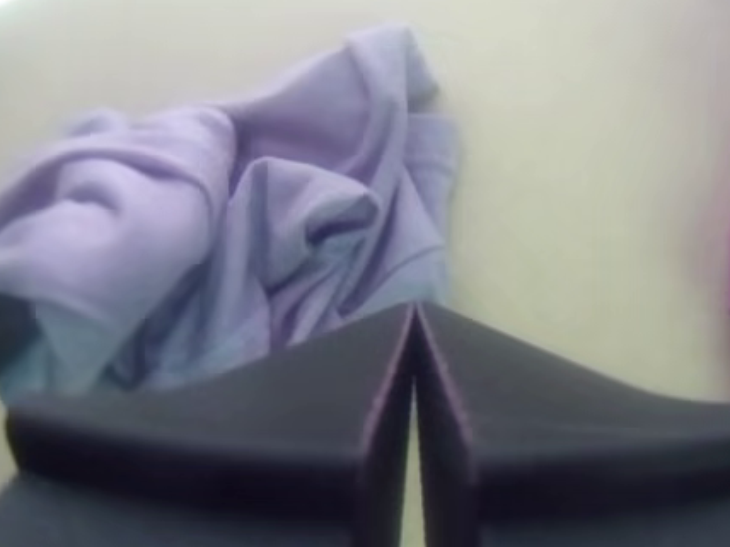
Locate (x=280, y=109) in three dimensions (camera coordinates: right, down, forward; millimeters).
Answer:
(-34, -63, 223)

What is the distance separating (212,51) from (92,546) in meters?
0.345

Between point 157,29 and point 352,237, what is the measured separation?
0.981ft

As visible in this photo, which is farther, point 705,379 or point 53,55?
point 53,55

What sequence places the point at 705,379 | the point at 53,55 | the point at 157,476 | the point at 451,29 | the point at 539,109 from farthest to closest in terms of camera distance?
the point at 53,55 → the point at 451,29 → the point at 539,109 → the point at 705,379 → the point at 157,476

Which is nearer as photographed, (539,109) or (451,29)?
(539,109)

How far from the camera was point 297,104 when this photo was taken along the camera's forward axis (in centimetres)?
21.9

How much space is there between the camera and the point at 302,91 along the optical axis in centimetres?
21.7

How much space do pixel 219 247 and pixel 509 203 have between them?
10.6 cm

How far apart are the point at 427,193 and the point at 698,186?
3.88 inches

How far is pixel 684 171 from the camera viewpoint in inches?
7.19

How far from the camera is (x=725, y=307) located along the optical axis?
6.43 inches

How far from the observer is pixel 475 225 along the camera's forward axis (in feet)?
0.711

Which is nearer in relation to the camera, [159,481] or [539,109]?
[159,481]

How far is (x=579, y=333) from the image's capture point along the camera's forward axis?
18.6 centimetres

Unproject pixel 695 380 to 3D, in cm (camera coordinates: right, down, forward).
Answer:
(10.1, 3.8, 16.2)

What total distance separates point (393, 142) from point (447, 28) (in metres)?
0.094

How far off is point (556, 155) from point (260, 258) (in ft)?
0.378

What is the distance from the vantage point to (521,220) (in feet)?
0.683

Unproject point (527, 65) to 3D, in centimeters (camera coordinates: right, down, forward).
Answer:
(6.8, -8.6, 22.8)

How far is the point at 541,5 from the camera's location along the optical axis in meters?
0.234

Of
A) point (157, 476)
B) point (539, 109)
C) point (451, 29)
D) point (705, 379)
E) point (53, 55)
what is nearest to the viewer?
point (157, 476)

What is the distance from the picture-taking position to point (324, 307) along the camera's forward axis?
18.4 cm
